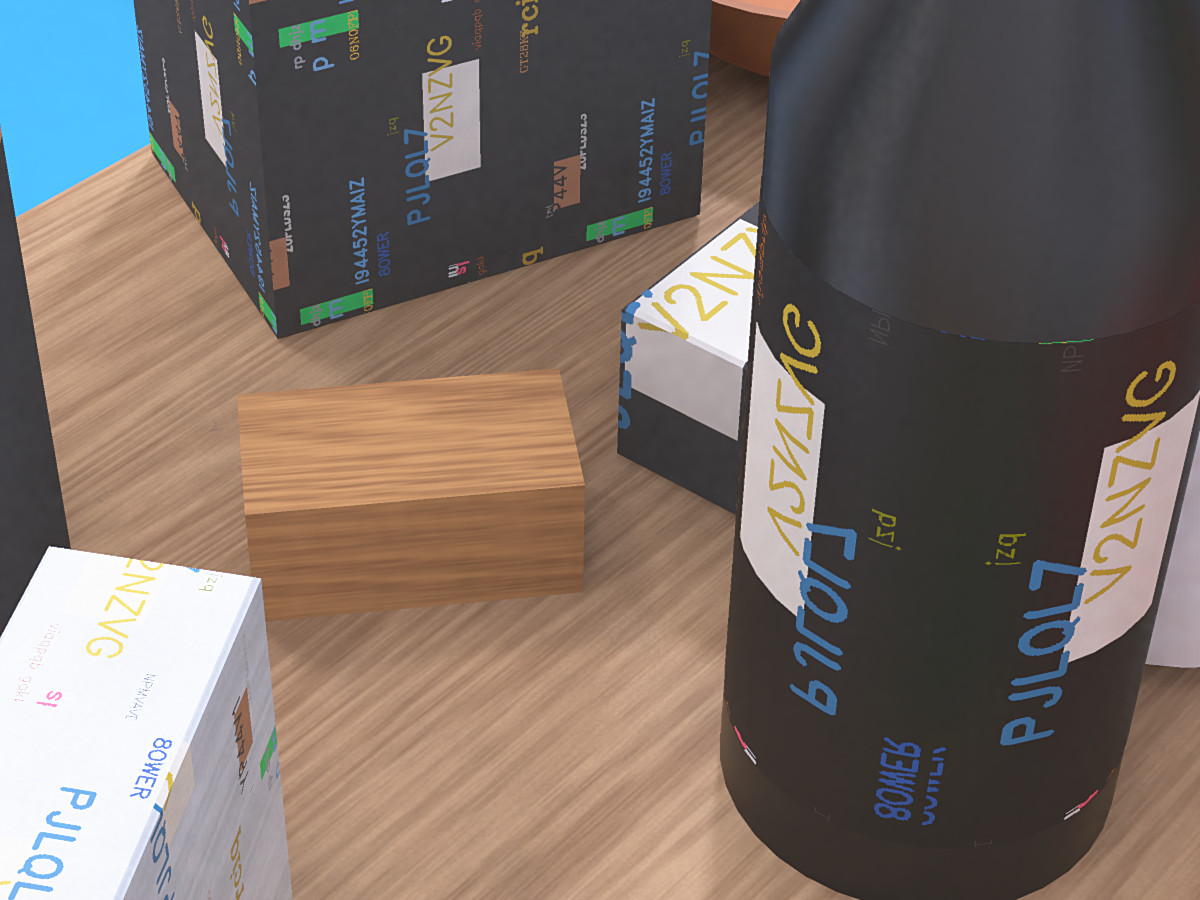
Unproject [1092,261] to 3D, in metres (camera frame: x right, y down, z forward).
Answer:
(0.059, -0.023, 0.296)

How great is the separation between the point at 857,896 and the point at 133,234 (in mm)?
216

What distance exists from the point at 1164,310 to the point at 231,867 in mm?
140

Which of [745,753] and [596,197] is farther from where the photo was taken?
[596,197]

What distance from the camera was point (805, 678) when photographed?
0.36 metres

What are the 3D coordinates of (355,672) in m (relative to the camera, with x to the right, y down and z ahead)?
(-0.041, 0.037, 0.412)

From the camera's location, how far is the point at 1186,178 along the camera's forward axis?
11.60 inches

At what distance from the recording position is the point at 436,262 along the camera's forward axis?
485mm

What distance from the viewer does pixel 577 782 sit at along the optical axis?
395 millimetres

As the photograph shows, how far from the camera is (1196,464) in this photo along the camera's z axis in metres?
0.38

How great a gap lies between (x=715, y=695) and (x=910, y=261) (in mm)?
128

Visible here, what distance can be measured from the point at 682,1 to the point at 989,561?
182 millimetres

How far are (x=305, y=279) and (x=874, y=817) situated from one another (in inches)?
6.65

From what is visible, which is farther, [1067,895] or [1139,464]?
[1067,895]

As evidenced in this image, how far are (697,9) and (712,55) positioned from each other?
0.08 m

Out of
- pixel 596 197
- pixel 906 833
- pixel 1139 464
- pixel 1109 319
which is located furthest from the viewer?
pixel 596 197

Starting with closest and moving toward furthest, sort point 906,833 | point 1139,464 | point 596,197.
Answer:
point 1139,464 → point 906,833 → point 596,197

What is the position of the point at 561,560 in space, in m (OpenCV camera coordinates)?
(-0.007, 0.019, 0.422)

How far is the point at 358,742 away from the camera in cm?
40.0

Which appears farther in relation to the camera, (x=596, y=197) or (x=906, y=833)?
(x=596, y=197)

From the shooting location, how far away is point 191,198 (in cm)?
50.6

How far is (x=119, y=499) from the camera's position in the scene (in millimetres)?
443

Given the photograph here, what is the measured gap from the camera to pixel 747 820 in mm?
388
